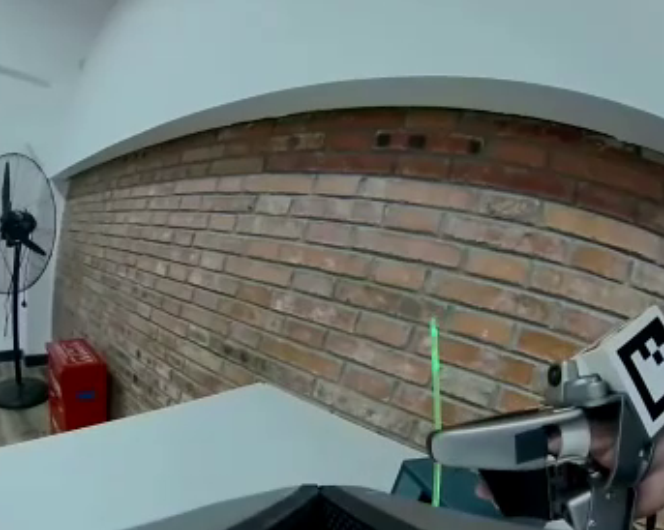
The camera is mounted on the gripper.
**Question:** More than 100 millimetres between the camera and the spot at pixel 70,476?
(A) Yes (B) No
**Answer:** A

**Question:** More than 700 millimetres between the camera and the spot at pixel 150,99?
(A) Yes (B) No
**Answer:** A

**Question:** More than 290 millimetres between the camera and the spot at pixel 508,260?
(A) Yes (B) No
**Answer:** A

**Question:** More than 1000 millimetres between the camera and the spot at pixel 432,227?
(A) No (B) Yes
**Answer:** A

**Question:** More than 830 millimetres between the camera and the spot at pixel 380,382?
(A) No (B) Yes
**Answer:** A

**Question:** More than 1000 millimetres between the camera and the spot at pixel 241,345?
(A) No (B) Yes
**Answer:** A

